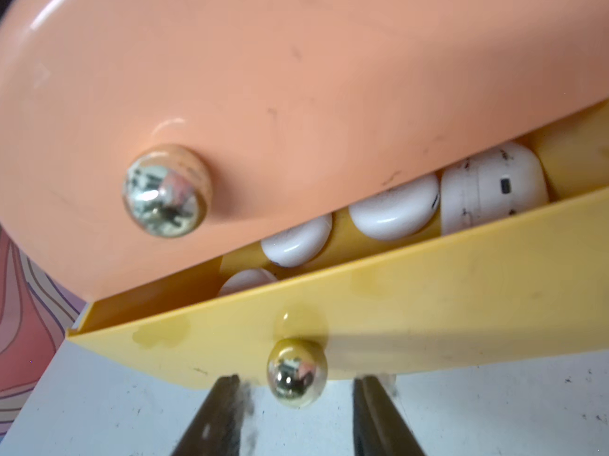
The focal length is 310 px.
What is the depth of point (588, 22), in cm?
5.7
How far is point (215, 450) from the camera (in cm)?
6.5
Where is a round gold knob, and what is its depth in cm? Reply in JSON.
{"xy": [297, 363], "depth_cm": 12.7}
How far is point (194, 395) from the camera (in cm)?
32.2
